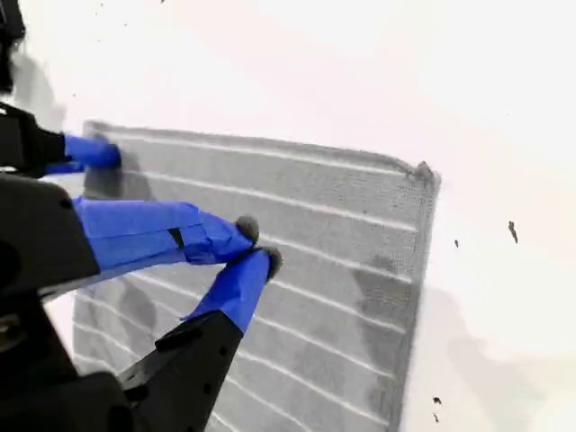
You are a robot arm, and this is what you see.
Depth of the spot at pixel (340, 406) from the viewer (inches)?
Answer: About 8.5 inches.
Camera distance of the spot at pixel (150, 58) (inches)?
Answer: Its depth is about 12.1 inches.
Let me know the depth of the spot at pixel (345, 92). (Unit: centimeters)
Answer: Estimated at 21.3 centimeters.
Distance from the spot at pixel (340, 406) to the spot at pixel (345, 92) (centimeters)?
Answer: Roughly 16.5 centimeters.
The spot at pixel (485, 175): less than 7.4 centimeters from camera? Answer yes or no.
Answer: no
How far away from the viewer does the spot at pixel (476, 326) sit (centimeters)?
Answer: Maybe 18.4 centimeters.
